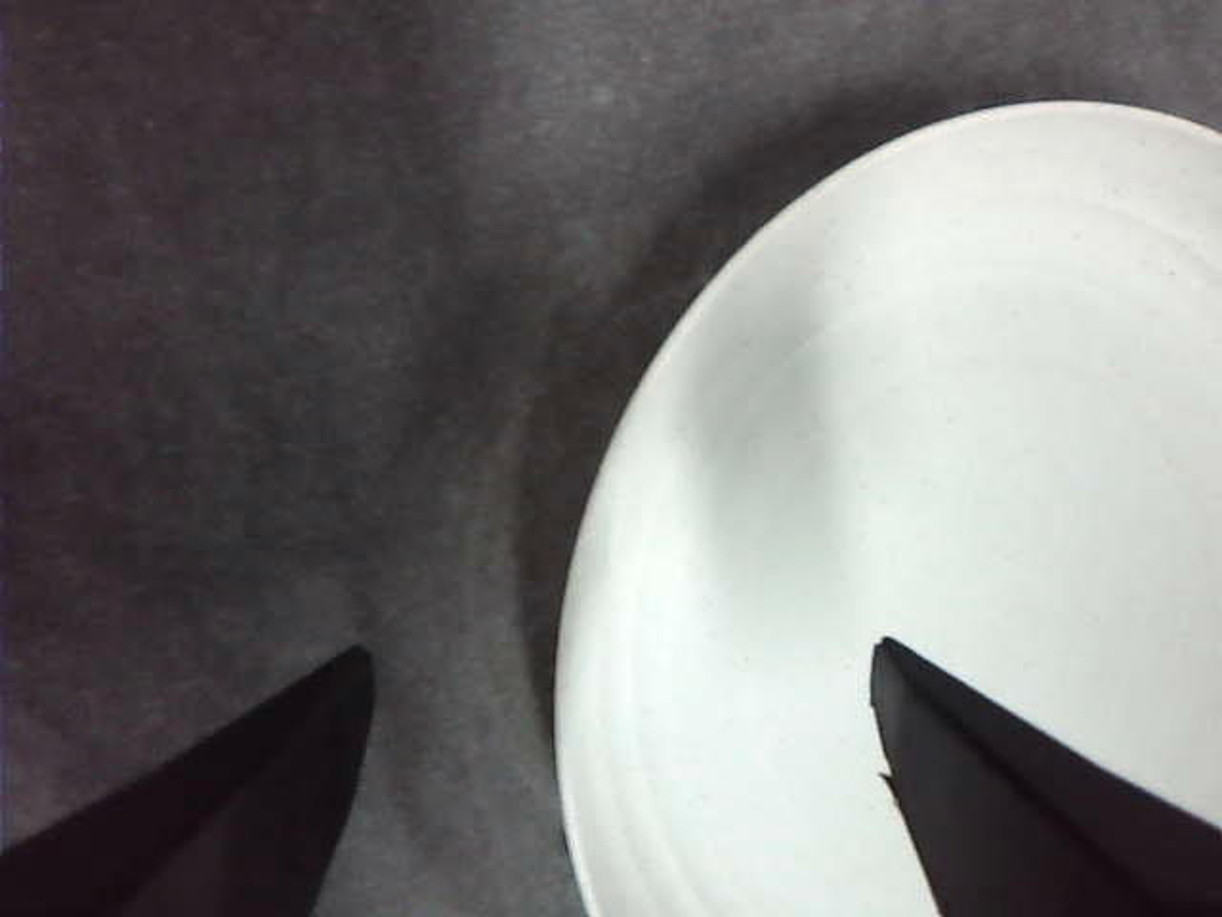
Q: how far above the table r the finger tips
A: 36mm
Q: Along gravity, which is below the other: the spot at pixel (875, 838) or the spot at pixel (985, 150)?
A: The spot at pixel (875, 838)
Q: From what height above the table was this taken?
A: 154mm
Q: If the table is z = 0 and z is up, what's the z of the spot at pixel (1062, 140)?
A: 22mm
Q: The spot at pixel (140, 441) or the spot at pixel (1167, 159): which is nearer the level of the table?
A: The spot at pixel (140, 441)
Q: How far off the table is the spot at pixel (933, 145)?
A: 25mm
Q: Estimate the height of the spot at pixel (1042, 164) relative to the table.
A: 19mm
